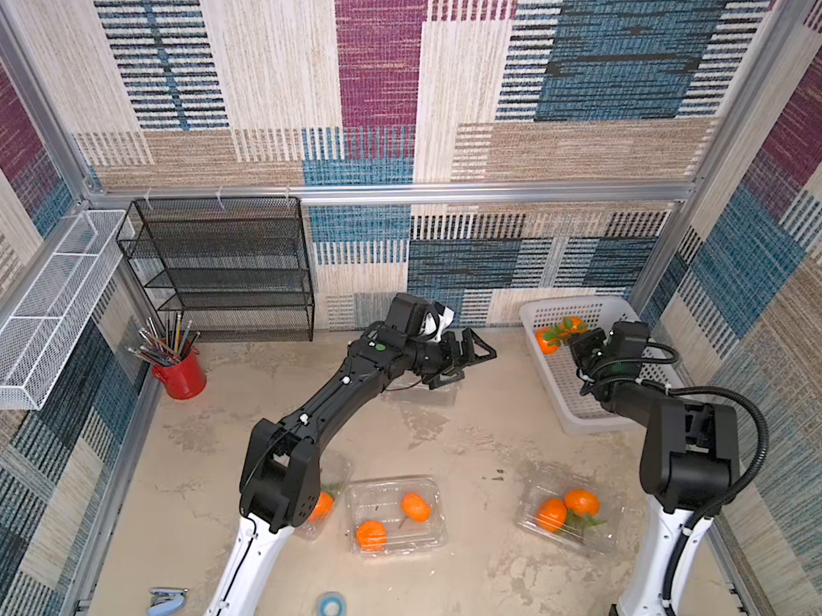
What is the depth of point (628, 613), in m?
0.662
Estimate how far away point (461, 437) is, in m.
1.038
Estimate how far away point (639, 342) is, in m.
0.833
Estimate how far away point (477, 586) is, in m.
0.844
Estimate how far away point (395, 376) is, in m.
0.765
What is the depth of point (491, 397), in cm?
106.9
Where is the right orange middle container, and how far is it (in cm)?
(413, 503), 88.8 cm
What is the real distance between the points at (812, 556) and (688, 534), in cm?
33.4
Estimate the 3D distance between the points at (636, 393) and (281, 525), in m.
0.567
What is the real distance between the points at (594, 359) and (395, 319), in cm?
42.4
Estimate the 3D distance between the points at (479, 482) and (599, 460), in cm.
26.0
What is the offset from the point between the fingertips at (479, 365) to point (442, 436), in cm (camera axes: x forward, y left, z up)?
12.4, 5.1, -14.9
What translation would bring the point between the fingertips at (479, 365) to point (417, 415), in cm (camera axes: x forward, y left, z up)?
16.3, 10.1, -10.7
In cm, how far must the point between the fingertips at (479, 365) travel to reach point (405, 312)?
22.1
